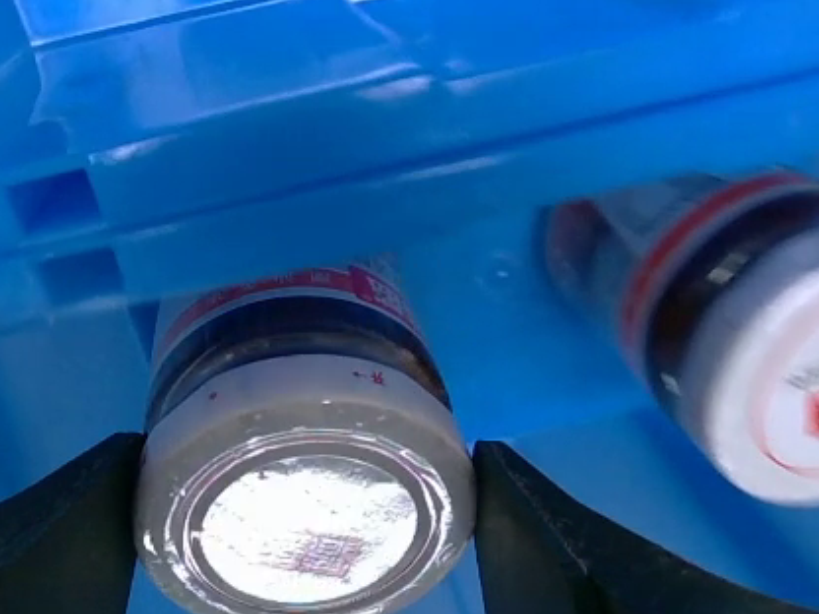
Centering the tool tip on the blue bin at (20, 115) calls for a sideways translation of 1.8 inches to the left.
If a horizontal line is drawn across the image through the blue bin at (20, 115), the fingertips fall below it.
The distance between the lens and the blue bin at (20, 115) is 5.0 inches.
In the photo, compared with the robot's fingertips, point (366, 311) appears higher.
